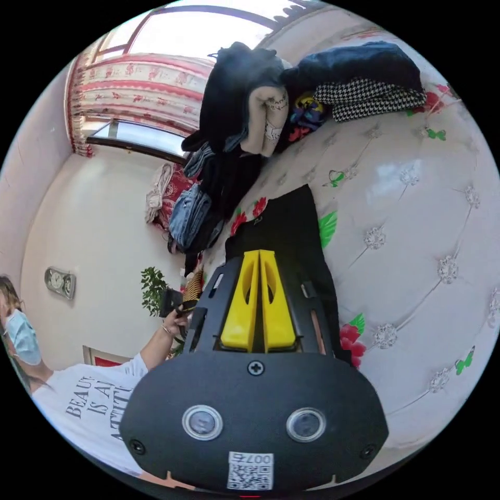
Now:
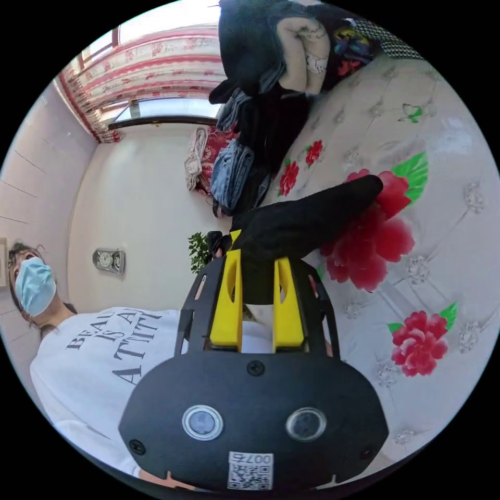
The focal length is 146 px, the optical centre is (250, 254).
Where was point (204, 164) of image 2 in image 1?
[165, 200]
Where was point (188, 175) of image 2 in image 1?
[148, 208]
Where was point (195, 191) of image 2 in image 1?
[152, 225]
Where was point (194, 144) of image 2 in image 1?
[158, 179]
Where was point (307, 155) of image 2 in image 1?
[254, 208]
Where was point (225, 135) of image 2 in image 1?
[188, 178]
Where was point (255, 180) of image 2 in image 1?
[210, 224]
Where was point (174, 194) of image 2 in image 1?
[132, 224]
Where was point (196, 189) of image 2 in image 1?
[154, 223]
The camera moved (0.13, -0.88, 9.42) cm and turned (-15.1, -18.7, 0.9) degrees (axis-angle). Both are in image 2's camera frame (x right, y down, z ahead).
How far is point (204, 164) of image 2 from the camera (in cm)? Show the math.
Match in image 1: (165, 200)
Lens distortion: too large to triangulate
Depth ≈ 138.1 cm
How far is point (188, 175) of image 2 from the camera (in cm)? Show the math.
Match in image 1: (148, 208)
Lens distortion: too large to triangulate
Depth ≈ 146.4 cm
